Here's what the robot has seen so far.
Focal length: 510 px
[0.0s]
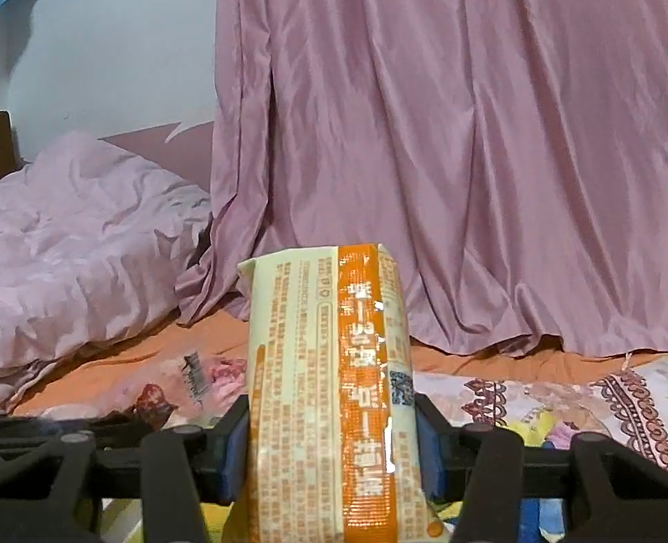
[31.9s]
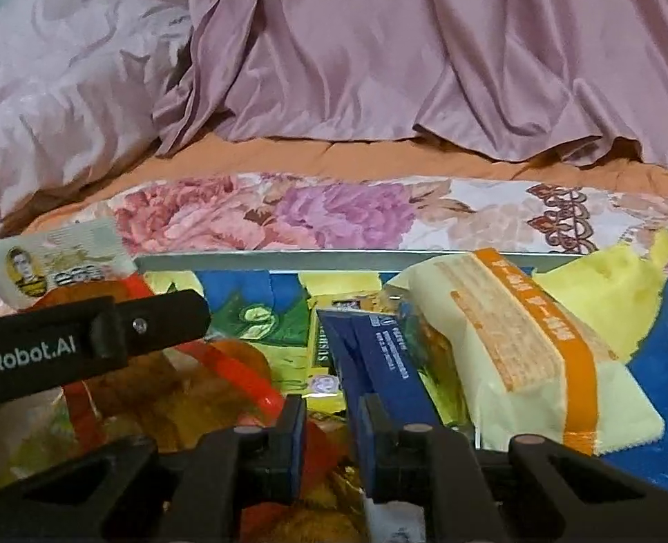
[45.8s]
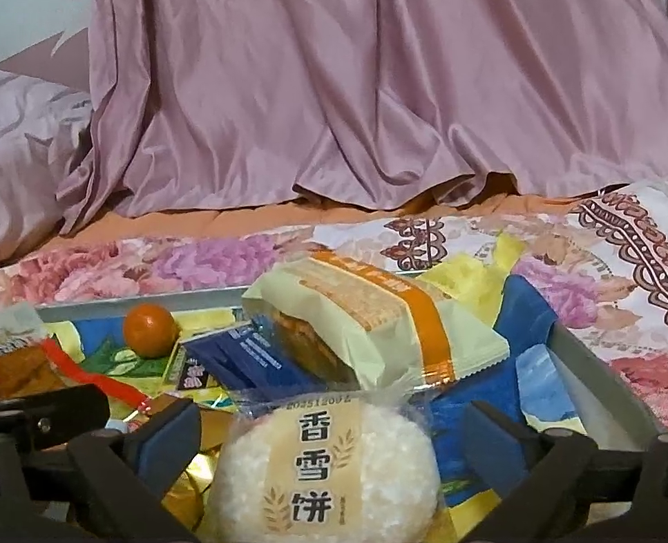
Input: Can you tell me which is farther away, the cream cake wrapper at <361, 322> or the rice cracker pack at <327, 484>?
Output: The cream cake wrapper.
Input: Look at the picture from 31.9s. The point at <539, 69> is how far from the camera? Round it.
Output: 0.61m.
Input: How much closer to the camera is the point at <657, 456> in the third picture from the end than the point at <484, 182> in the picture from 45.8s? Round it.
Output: 0.21m.
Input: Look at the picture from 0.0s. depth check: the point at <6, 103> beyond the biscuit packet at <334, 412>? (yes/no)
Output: Yes.
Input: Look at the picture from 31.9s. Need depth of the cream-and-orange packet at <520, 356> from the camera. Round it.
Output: 0.17m.
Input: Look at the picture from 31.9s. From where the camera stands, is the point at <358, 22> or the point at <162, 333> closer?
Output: The point at <162, 333>.
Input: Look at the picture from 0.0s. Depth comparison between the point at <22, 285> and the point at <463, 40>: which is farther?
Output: The point at <463, 40>.
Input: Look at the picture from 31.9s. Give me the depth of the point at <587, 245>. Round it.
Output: 0.34m.
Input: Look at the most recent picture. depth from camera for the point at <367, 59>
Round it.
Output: 0.69m.
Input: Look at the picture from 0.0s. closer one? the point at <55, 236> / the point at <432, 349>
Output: The point at <432, 349>.
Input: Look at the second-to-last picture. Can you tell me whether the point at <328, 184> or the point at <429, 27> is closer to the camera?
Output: The point at <328, 184>.
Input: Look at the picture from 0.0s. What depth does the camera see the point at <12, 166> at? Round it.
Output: 1.55m.
